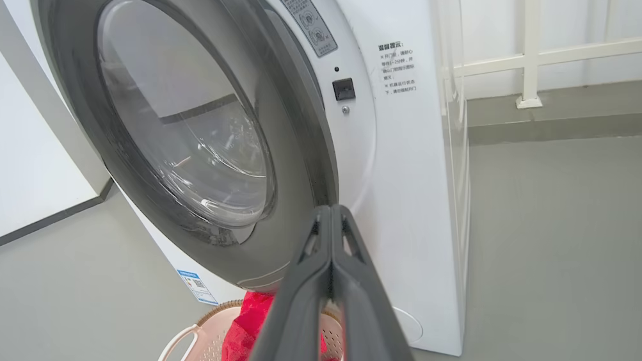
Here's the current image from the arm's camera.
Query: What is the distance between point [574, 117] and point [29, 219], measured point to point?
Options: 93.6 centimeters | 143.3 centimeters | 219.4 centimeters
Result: 219.4 centimeters
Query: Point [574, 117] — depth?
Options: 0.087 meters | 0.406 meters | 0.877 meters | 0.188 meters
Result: 0.877 meters
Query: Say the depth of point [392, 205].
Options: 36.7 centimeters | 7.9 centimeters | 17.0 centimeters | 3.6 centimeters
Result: 36.7 centimeters
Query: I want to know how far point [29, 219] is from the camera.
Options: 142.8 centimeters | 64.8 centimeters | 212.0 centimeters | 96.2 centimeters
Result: 142.8 centimeters
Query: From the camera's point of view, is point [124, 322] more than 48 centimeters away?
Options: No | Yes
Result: Yes
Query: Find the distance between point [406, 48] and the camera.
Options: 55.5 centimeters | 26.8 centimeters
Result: 26.8 centimeters
